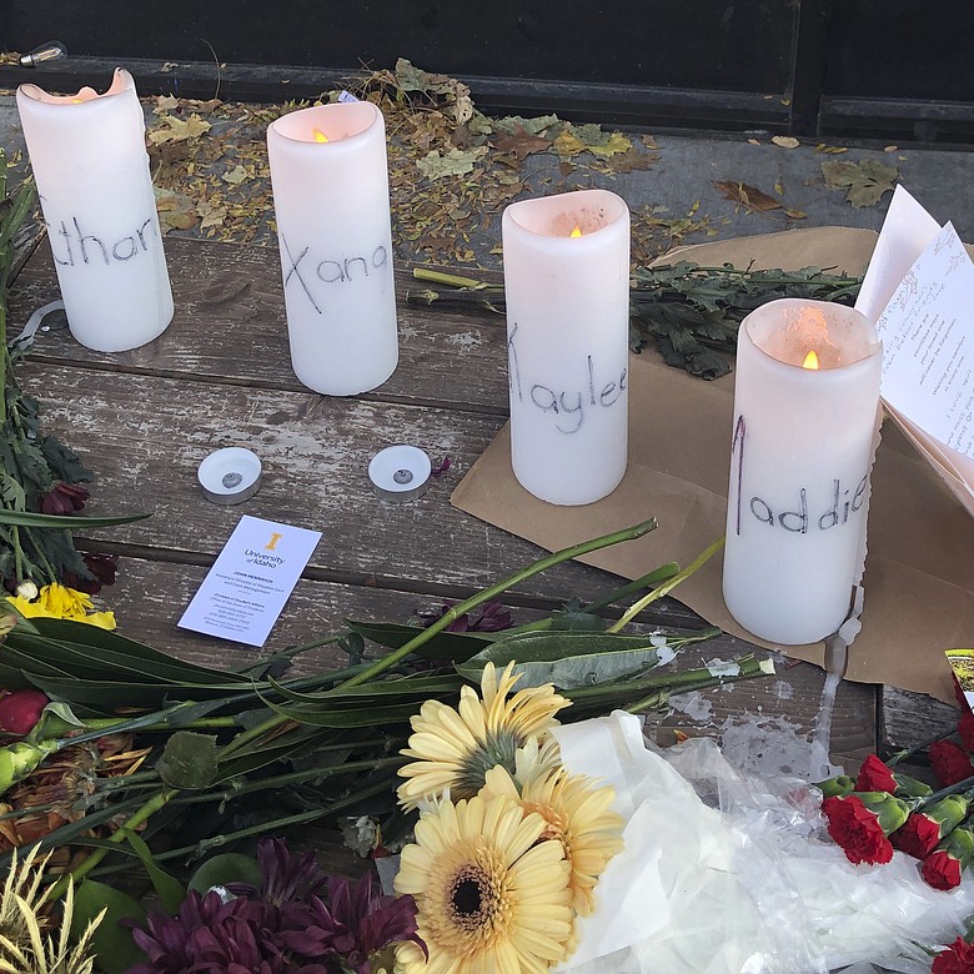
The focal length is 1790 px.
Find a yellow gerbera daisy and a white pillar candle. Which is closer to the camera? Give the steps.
Yellow gerbera daisy: at (473, 736), depth ≈ 74.1 cm
White pillar candle: at (801, 467), depth ≈ 88.9 cm
Compare the depths: 74.1 < 88.9
Closer: yellow gerbera daisy
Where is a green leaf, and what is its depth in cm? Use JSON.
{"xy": [567, 657], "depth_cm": 84.0}
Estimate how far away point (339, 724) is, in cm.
81.6
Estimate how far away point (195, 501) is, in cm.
105.5
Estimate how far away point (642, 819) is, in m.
0.74
